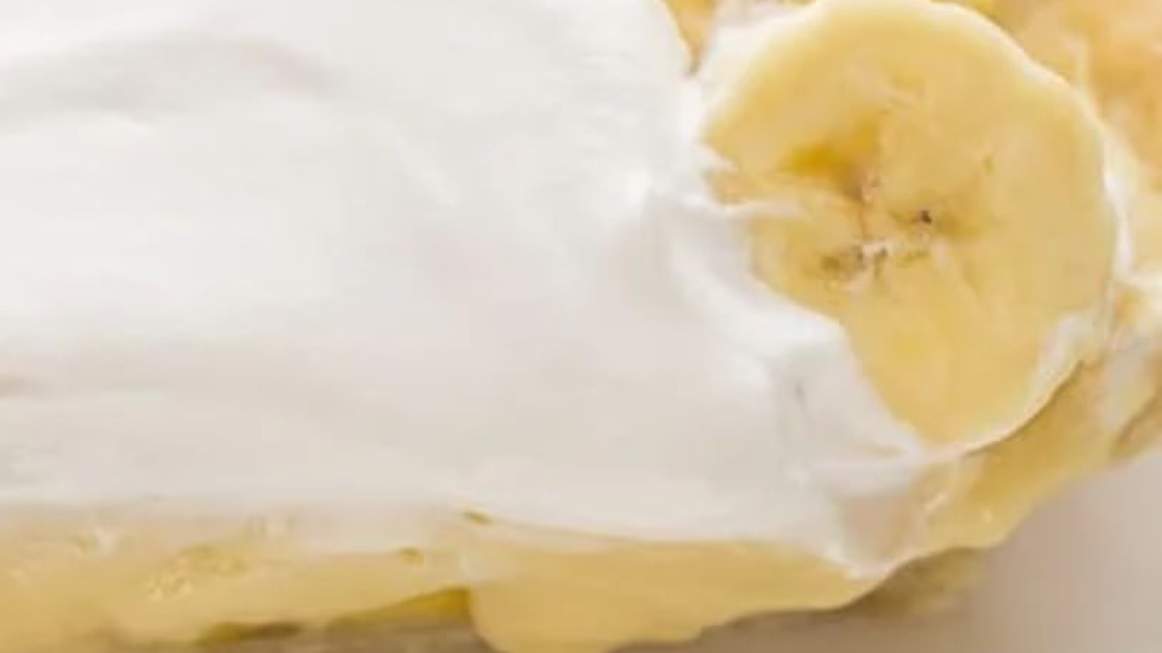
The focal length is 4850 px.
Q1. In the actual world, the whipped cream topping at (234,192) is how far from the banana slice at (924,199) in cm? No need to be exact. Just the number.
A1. 5

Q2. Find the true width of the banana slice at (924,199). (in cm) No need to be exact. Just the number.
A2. 3

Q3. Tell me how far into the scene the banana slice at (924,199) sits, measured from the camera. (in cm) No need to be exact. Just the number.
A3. 34

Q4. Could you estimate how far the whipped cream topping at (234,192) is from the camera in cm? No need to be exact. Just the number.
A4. 34

